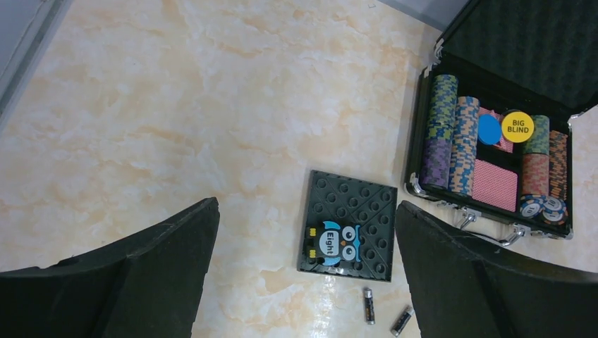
depth at the blue-and-white owl @ (338, 243) (centimetres)	37.0
viewer distance to the yellow disc @ (517, 127) (centimetres)	49.3
camera depth of the plain blue disc @ (490, 129) (centimetres)	48.6
direct distance the blue-and-white owl @ (338, 243)–the yellow disc @ (517, 127) (centimetres)	36.7
camera depth of point (193, 241) (centimetres)	11.8
